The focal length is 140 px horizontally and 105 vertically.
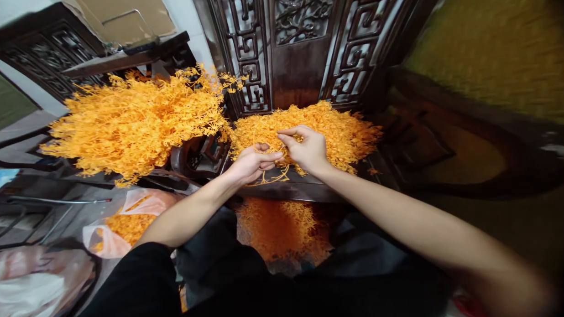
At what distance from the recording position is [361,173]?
0.566m

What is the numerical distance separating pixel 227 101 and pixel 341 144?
19.73 inches

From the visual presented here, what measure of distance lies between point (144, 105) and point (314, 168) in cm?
39.9

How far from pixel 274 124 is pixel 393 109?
0.357 metres

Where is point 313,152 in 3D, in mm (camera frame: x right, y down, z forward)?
(54, -15, 287)

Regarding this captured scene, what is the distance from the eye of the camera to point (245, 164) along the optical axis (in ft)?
0.871

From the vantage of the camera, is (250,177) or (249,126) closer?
(250,177)

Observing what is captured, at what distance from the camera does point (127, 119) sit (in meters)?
0.273

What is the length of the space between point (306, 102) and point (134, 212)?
94.7 cm

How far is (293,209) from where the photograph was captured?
597 mm

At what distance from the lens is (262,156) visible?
27.7 cm

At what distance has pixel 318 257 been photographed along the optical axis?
63.1 cm

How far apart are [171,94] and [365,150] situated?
2.085 ft

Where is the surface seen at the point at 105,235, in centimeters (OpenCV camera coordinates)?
(-65.7, 39.3, 39.0)

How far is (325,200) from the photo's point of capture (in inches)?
19.45

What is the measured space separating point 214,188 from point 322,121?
1.573 feet

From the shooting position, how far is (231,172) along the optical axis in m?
0.260

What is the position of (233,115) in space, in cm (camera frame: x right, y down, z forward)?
(-22.9, -27.5, 65.3)

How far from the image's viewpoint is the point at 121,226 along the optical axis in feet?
1.422
